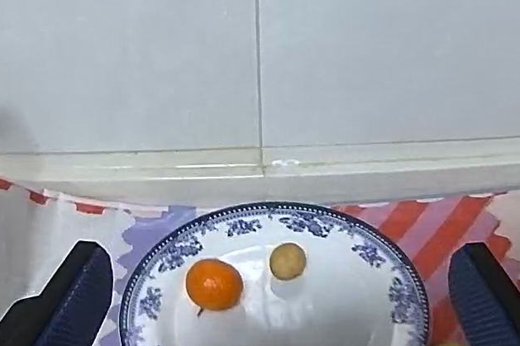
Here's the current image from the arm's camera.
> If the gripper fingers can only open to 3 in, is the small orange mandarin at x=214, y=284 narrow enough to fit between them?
yes
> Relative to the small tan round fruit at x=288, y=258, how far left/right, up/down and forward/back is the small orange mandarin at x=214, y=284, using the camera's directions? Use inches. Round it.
left 2 in, down 0 in, back 1 in
